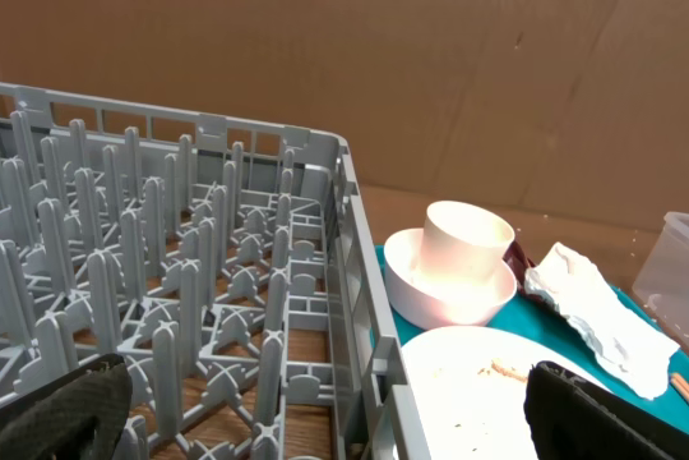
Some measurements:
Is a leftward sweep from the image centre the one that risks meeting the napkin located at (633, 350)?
no
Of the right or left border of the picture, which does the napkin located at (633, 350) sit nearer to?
right
